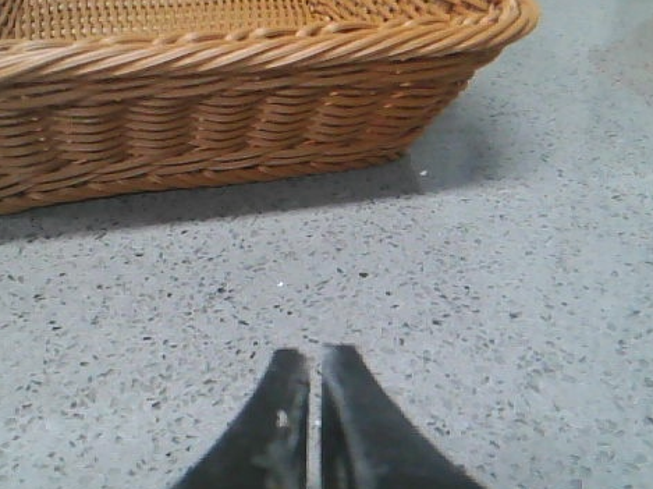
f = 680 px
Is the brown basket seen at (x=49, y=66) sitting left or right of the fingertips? left
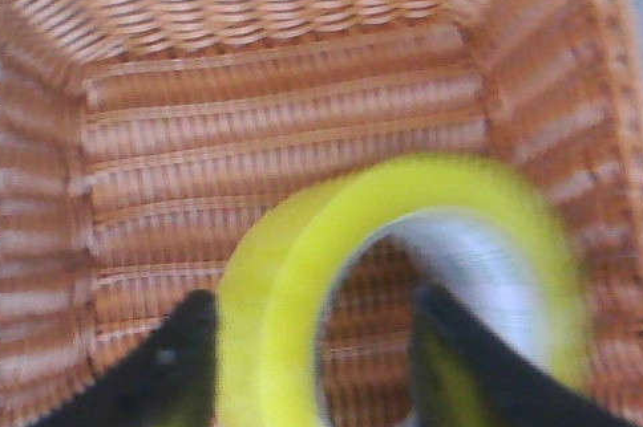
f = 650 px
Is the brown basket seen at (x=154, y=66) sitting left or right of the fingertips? left
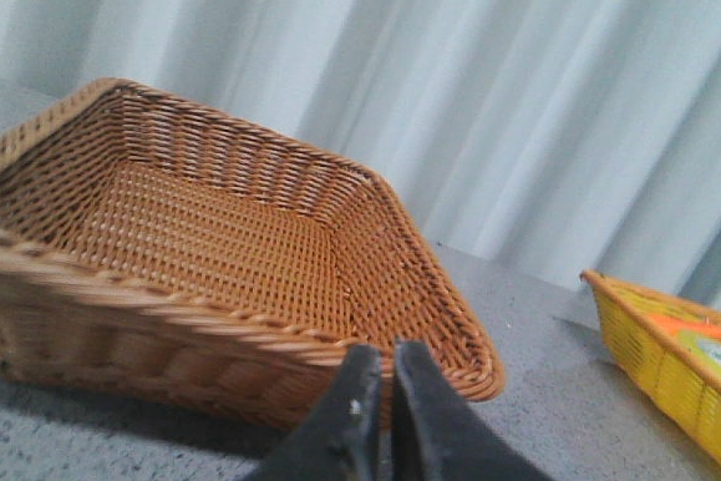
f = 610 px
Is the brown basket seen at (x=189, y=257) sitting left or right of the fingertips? left
